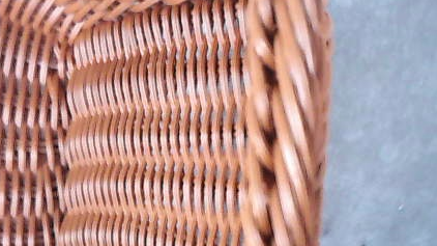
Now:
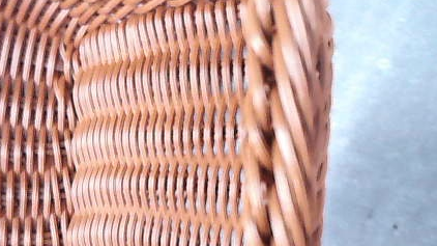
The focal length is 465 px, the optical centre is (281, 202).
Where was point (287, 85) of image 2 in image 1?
moved
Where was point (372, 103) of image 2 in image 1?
hidden
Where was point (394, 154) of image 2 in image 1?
[357, 133]
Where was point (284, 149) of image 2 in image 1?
moved
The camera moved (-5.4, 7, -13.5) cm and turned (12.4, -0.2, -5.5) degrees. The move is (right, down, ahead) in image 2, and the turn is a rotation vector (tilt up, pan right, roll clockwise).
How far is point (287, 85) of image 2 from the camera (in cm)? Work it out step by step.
In image 1: it moved, so can't triangulate
Estimated depth ≈ 8.7 cm
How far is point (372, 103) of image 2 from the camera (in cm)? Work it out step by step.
In image 1: hidden, so can't triangulate
Estimated depth ≈ 45.8 cm
